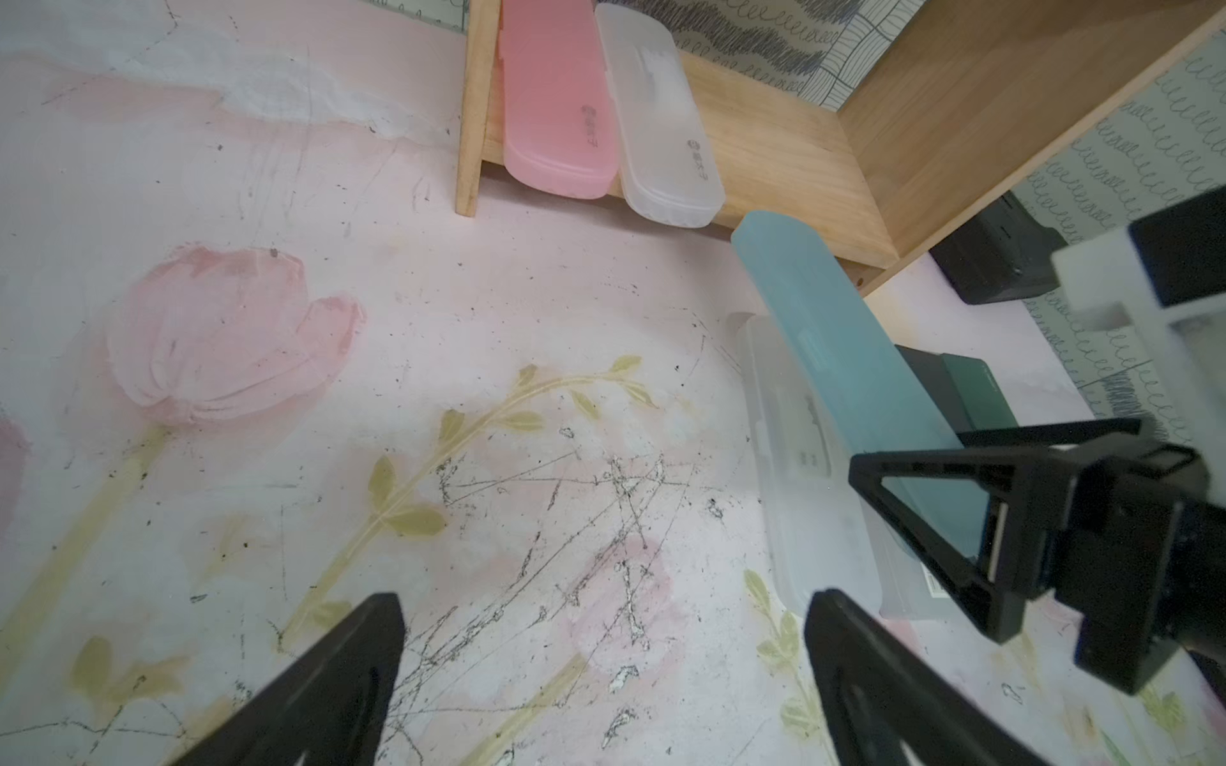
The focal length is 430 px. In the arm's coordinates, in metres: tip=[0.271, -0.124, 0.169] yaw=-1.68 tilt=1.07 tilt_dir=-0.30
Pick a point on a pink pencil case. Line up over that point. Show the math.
Pink pencil case: pixel (553, 106)
Spot straight below the gripper: (507, 643)
Gap right in the image ~ -0.017 m, ignoring height (the point only appears right of the landing spot because of the viewpoint)
Gap up in the image ~ 0.279 m
Image right, in the arm's axes = (cos(yaw), sin(yaw)) = (cos(-1.68), sin(-1.68)) = (-0.109, -0.994)
Image up, in the arm's axes = (-sin(yaw), cos(yaw)) = (0.994, -0.109)
Move = gap right * image right + gap up * image up = -0.017 * (-0.109, -0.994) + 0.279 * (0.994, -0.109) = (0.279, -0.014) m
Goal = tip + move = (0.271, -0.124) + (0.279, -0.014) = (0.550, -0.138) m
Length of the move = sqrt(0.279**2 + (-0.014)**2) = 0.279 m
Lined up before moving (within 0.02 m)? 0.279 >= 0.02, so no
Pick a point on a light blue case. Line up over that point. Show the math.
Light blue case: pixel (844, 371)
Spot straight below the gripper: (507, 643)
Gap right in the image ~ 0.152 m
Gap up in the image ~ 0.117 m
Image right, in the arm's axes = (cos(yaw), sin(yaw)) = (cos(-1.68), sin(-1.68)) = (-0.109, -0.994)
Image up, in the arm's axes = (-sin(yaw), cos(yaw)) = (0.994, -0.109)
Move = gap right * image right + gap up * image up = 0.152 * (-0.109, -0.994) + 0.117 * (0.994, -0.109) = (0.100, -0.164) m
Goal = tip + move = (0.271, -0.124) + (0.100, -0.164) = (0.371, -0.288) m
Length of the move = sqrt(0.100**2 + (-0.164)**2) = 0.192 m
Lined up before moving (within 0.02 m)? 0.192 >= 0.02, so no
